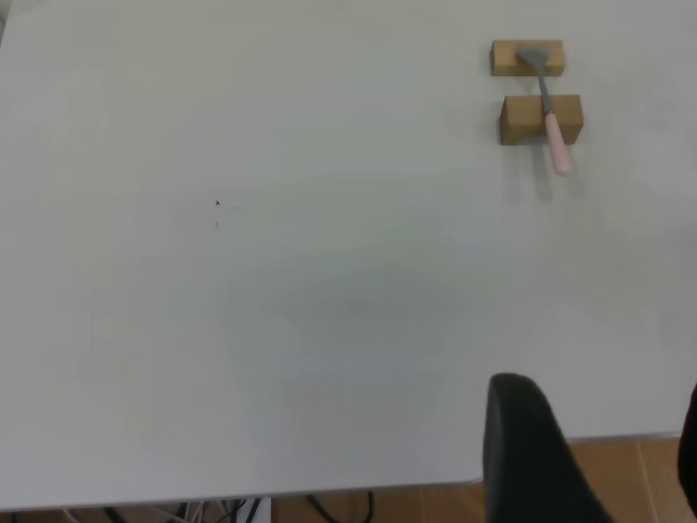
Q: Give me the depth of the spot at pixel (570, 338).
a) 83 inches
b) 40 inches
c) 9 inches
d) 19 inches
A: d) 19 inches
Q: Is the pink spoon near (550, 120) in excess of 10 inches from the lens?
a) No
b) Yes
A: b) Yes
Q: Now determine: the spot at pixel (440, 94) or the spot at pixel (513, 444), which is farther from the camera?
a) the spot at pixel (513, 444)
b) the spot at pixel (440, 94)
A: b) the spot at pixel (440, 94)
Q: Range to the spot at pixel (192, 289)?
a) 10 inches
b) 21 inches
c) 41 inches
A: b) 21 inches
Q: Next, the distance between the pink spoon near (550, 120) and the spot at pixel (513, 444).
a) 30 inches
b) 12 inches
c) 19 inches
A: c) 19 inches
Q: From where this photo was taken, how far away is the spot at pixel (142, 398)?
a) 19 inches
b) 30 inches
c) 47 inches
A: a) 19 inches
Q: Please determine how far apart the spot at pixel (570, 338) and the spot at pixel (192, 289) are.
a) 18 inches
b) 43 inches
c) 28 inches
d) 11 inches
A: d) 11 inches
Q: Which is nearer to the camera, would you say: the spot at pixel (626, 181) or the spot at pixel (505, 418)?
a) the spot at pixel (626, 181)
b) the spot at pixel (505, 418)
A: b) the spot at pixel (505, 418)
